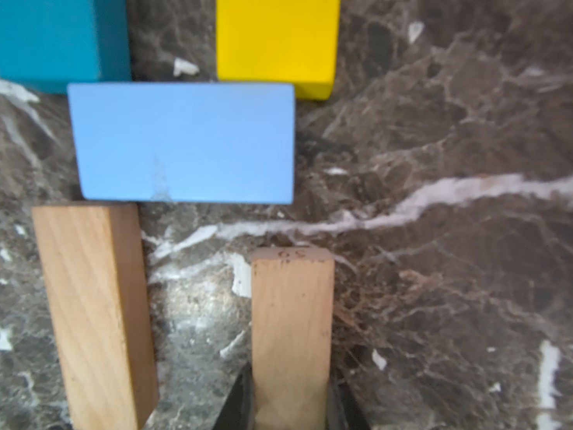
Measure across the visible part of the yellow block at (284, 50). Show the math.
Real span ≈ 3.0 cm
Edges: (216, 50), (337, 50)
Apparent span = 337 − 216 = 121 px
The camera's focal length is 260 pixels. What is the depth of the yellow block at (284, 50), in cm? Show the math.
Depth = focal length × real span ÷ apparent span = 260 × 3.0 ÷ 121 = 6.4 cm
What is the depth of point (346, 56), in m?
0.077
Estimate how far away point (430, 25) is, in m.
0.074
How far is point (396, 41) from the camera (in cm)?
7.5
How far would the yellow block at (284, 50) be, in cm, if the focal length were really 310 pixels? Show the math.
Depth = focal length × real span ÷ apparent span = 310 × 3.0 ÷ 121 = 7.7 cm
